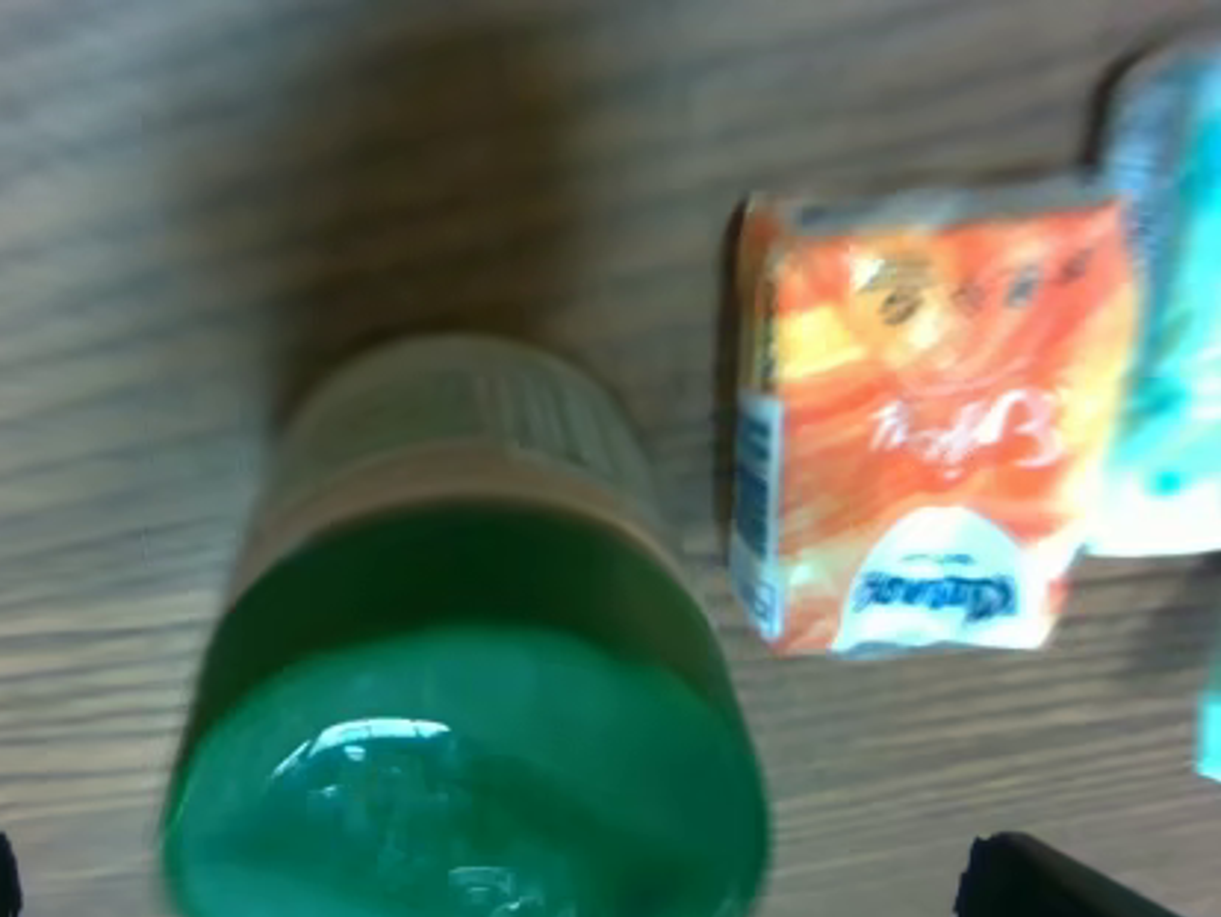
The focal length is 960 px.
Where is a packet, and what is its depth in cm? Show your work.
Location: (936, 299)
Endpoints: (739, 410), (1111, 421)
Apparent span = √((1111 − 739)² + (421 − 410)²) = 372 px
Actual span ≈ 5.5 cm
Distance from the camera = focal length × actual span ÷ apparent span = 960 × 5.5 ÷ 372 = 14.2 cm
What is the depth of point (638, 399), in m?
0.169
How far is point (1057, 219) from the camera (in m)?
0.132
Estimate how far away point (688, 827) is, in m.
0.103
